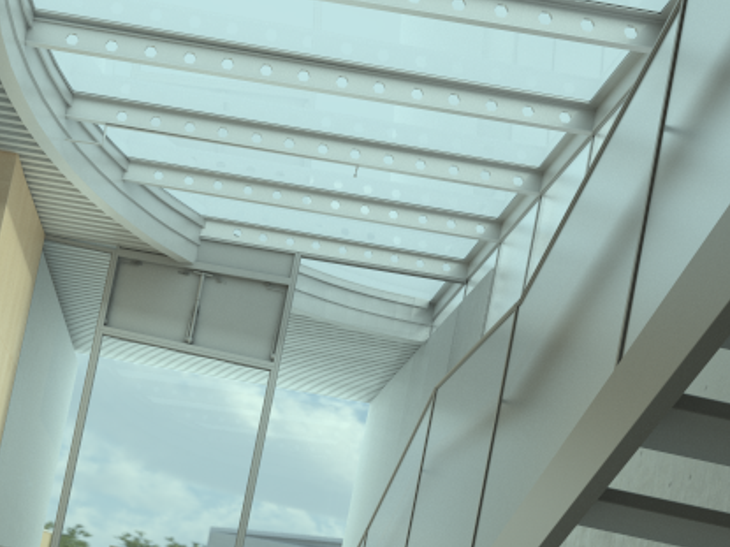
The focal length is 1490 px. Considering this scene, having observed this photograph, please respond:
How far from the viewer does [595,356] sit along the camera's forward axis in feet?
12.9

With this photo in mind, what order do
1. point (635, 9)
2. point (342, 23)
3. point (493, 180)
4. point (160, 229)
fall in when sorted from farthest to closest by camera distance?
point (160, 229) → point (493, 180) → point (342, 23) → point (635, 9)

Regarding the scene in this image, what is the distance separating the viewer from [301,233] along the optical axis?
17.2 metres

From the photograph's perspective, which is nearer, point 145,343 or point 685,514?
point 685,514

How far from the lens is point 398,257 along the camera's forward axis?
17.4 metres

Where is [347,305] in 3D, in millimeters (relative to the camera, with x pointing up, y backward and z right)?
(-376, -17151, -201)

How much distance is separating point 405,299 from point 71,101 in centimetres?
501

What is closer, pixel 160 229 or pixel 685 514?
pixel 685 514

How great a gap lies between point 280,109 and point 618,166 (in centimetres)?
944

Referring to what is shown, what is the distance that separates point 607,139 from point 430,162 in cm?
964

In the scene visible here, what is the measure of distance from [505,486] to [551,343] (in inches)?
19.1

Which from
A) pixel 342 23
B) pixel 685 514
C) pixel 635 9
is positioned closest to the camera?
pixel 685 514

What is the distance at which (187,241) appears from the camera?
16883mm

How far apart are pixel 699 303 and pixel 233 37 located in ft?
30.5

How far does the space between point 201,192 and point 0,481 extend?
3.86m

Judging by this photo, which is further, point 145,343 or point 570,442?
point 145,343

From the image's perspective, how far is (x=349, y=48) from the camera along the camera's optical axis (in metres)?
12.0

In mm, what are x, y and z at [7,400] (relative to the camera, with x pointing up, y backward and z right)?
(-1358, -16175, -3877)

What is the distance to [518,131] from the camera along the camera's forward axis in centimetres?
1326

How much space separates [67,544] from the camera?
16.0 metres

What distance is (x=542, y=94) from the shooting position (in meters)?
12.4

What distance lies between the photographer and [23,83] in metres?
12.2

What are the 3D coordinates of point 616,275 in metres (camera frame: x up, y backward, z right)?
(-0.01, -3.93, 0.64)
